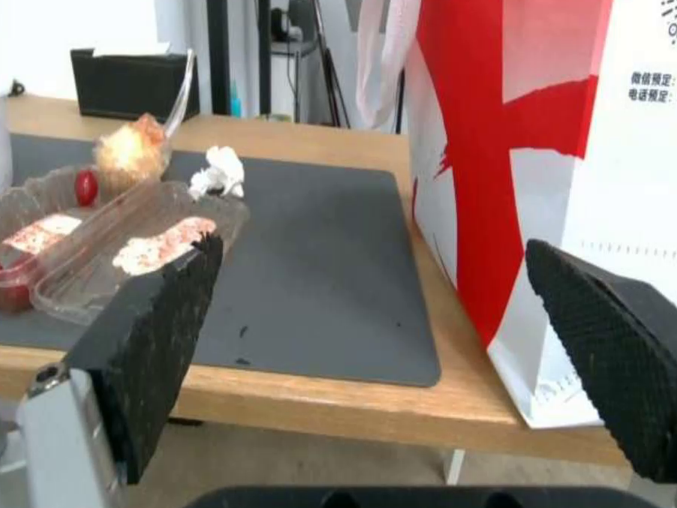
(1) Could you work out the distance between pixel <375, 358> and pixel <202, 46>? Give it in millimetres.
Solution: It comes to 1009 mm.
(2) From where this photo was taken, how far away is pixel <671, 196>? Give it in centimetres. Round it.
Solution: Roughly 20 cm.
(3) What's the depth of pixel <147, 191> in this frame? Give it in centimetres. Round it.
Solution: I'd estimate 42 cm.
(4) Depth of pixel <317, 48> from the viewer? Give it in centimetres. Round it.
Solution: Roughly 236 cm from the viewpoint.
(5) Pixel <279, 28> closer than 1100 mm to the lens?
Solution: no
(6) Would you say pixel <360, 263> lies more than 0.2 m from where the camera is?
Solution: yes
